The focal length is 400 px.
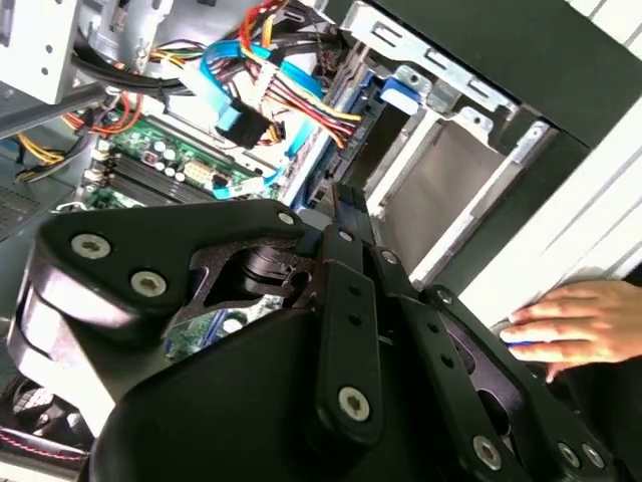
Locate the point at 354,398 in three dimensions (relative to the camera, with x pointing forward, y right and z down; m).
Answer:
(0.066, 0.006, 0.026)

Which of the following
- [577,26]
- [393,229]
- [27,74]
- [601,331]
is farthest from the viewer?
[601,331]

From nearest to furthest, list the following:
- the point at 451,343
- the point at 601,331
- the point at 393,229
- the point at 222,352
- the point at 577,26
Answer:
the point at 222,352
the point at 451,343
the point at 577,26
the point at 393,229
the point at 601,331

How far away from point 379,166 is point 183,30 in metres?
0.21

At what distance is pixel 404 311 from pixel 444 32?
0.376ft

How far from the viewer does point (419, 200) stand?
311mm

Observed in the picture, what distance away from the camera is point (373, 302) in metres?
0.09

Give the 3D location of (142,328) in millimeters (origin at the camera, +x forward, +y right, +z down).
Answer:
(68, -30, 15)

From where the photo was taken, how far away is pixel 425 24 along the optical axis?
0.15 meters

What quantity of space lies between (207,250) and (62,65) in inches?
5.52

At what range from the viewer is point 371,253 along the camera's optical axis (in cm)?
12.9

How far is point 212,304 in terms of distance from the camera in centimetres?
10.3

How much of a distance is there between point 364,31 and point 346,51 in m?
0.14

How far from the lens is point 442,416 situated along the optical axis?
7.2cm

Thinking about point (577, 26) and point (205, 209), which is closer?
point (205, 209)

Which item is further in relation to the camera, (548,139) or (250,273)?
(548,139)

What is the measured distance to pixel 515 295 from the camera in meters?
0.43

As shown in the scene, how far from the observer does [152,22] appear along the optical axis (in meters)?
0.25

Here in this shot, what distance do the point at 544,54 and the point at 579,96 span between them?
0.03 metres

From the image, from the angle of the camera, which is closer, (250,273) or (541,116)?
(250,273)

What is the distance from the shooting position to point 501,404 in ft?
0.33

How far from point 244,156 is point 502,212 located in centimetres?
22.8

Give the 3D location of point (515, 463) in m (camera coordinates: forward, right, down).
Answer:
(0.068, 0.034, 0.039)
